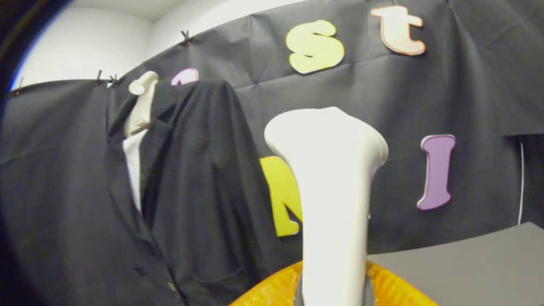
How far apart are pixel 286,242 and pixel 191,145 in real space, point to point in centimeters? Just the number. 57.9
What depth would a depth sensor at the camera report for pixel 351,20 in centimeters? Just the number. 66.4
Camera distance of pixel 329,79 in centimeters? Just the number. 69.8
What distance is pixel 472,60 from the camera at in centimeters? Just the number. 47.7
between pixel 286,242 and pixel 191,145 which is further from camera pixel 286,242
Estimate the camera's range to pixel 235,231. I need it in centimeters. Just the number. 32.2
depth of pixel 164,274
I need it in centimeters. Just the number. 34.5
